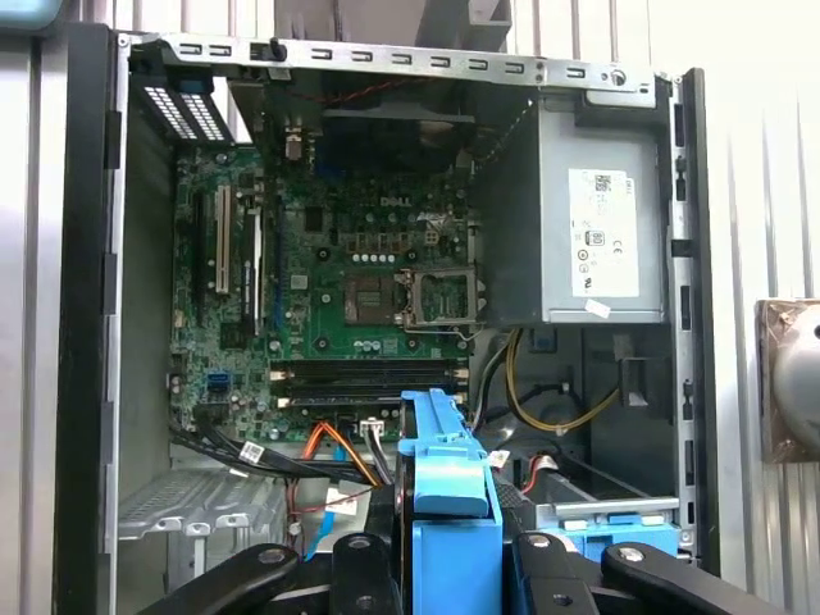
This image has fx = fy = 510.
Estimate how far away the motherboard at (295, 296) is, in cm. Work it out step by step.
Actual span ~ 24.7 cm
Endpoints: (173, 292), (479, 302)
Apparent span = sqrt((479 - 173)**2 + (302 - 292)**2) = 306 px
Depth = focal length * actual span / apparent span = 510 * 24.7 / 306 = 41.2 cm
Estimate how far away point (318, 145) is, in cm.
41.2
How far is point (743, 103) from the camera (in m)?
0.509
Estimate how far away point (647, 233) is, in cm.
31.1
